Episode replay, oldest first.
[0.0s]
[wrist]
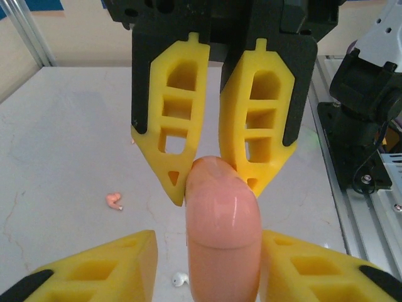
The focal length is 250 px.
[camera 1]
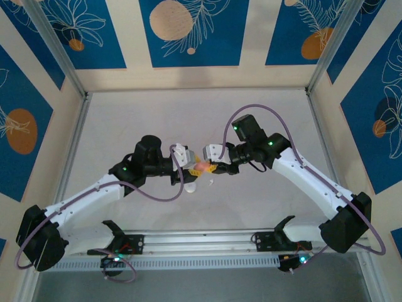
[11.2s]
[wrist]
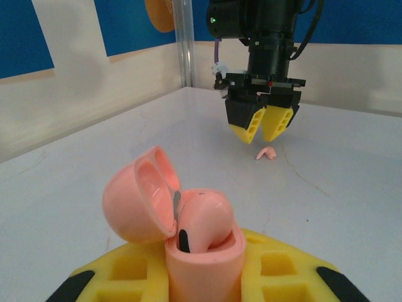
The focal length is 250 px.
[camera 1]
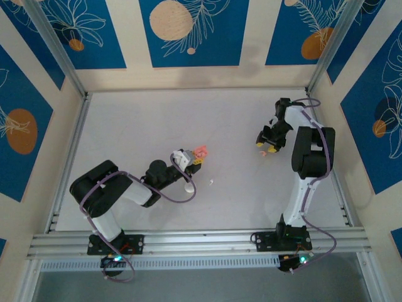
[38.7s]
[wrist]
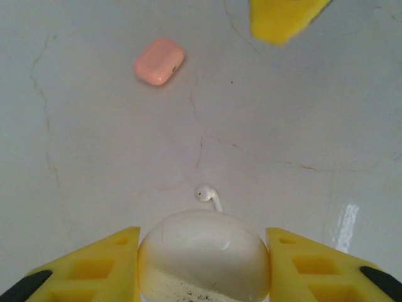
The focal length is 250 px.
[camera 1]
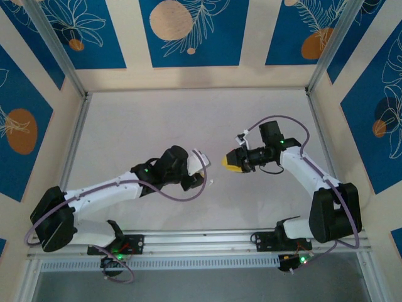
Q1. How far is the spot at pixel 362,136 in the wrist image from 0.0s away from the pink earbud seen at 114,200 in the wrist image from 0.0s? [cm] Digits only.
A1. 38.7

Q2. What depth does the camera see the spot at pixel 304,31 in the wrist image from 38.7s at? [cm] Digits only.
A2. 31.1

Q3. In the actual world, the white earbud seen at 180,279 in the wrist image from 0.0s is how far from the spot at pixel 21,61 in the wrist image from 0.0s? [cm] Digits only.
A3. 72.2

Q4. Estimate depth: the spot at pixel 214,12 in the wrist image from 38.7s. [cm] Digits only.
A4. 33.2

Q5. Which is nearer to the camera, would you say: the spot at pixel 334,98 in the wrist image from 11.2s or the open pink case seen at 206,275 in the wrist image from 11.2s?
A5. open pink case seen at 206,275 in the wrist image from 11.2s

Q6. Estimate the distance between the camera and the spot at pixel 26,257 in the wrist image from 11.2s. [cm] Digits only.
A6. 25.1

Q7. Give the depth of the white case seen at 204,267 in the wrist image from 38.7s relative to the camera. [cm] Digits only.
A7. 7.5

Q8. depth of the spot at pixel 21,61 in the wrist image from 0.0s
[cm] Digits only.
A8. 67.0

